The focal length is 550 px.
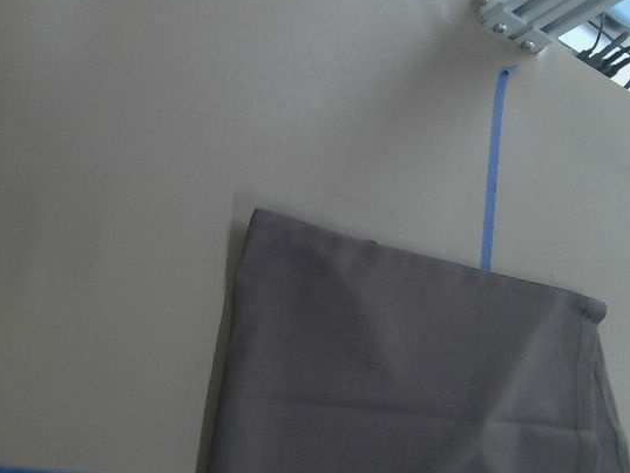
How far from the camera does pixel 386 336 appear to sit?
13.77 inches

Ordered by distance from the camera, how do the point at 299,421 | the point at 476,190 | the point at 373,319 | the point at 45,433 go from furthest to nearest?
the point at 476,190 > the point at 373,319 > the point at 299,421 > the point at 45,433

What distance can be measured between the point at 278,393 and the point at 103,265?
0.118 metres

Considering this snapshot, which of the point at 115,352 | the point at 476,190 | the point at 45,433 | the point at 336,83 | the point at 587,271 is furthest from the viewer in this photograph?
the point at 587,271

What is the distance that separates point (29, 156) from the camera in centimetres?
26.7

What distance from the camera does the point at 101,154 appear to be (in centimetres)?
28.4

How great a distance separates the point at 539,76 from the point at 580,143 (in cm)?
7.1

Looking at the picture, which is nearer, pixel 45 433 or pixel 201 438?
pixel 45 433

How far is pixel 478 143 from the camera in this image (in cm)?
42.8

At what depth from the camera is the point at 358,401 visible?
13.00 inches

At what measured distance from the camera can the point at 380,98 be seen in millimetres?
387

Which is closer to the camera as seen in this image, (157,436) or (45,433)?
(45,433)

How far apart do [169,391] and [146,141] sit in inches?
5.31

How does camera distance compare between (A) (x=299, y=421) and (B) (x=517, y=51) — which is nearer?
(A) (x=299, y=421)

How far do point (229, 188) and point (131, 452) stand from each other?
0.494 feet

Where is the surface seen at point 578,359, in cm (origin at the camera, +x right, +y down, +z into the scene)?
(21.0, 9.8, 43.8)

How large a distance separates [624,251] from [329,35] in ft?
1.086

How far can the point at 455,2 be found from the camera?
0.445m

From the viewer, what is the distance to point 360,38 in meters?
0.388

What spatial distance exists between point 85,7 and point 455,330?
0.304 meters

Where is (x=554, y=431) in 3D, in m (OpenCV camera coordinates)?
(0.178, 0.145, 0.408)

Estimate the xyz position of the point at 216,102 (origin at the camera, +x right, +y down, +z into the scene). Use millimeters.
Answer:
(-58, -79, 323)

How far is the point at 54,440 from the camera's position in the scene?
0.248 meters
